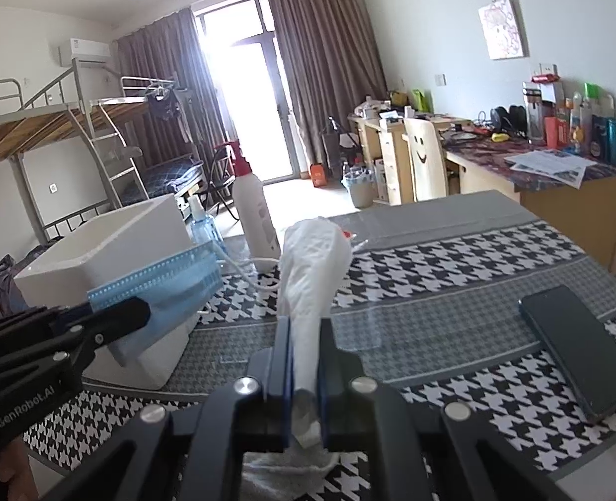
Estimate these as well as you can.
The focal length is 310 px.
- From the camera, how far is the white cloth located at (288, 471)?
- About 16.8 cm from the camera.
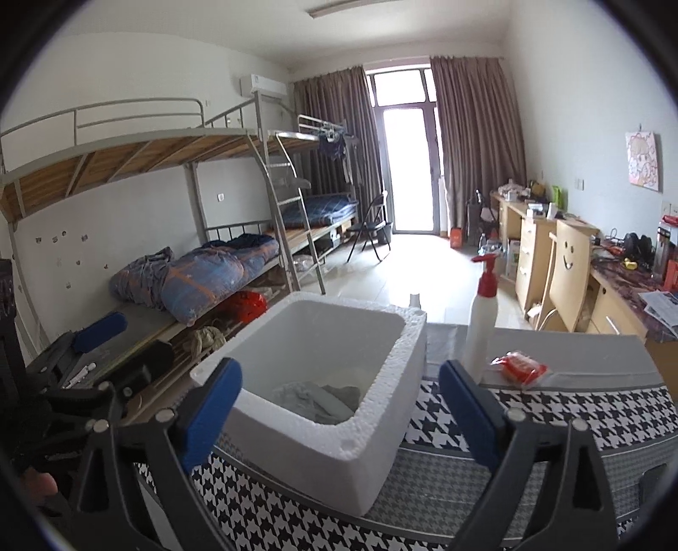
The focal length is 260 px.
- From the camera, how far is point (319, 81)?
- About 306.0 cm from the camera.
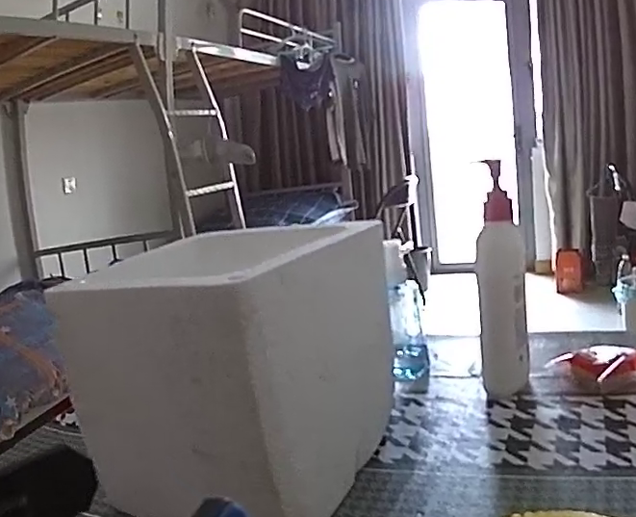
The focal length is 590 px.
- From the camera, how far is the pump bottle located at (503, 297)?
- About 45.1 cm from the camera.
